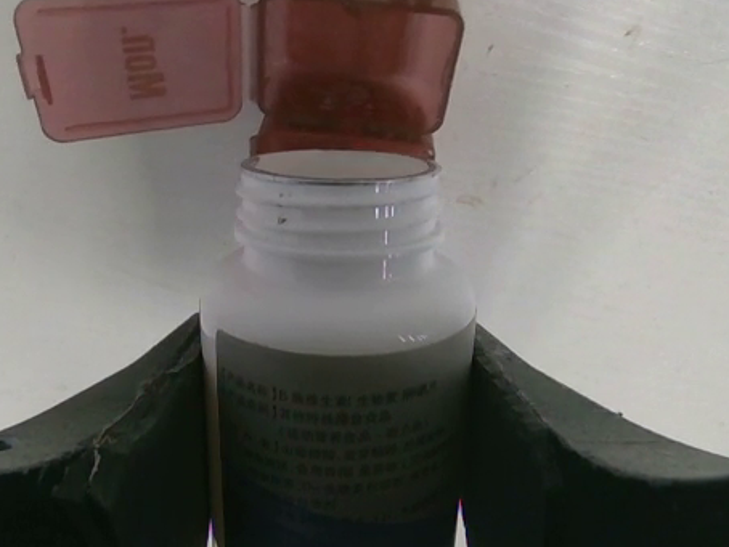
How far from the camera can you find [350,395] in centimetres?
9.8

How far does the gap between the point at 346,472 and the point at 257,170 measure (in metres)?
0.05

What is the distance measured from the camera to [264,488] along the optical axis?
0.348 feet

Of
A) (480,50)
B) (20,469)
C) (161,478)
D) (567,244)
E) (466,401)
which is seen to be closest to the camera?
(20,469)

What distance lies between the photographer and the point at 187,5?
0.11 metres

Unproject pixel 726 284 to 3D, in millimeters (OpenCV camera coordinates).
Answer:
(106, 3, 188)

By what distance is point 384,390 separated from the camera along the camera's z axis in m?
0.10

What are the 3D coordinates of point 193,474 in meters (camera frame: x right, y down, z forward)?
(-0.030, 0.035, 0.111)

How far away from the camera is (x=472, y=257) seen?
0.18 metres

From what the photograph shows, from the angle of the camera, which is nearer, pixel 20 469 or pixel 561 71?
pixel 20 469

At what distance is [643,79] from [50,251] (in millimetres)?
170

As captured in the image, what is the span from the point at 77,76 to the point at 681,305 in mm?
176

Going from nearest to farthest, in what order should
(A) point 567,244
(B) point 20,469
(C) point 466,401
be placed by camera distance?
(B) point 20,469 < (C) point 466,401 < (A) point 567,244

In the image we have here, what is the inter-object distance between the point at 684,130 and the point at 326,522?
0.399 feet

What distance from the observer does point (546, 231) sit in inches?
6.91

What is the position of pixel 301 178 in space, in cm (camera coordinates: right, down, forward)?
(-1.0, -1.5, 9.7)

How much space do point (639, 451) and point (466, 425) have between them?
0.159ft

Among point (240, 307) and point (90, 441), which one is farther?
point (240, 307)

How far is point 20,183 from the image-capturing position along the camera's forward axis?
0.555 ft

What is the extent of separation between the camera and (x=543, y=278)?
0.19 metres

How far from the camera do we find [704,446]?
250mm

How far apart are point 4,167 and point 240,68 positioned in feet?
0.29

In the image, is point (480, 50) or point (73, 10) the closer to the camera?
point (73, 10)
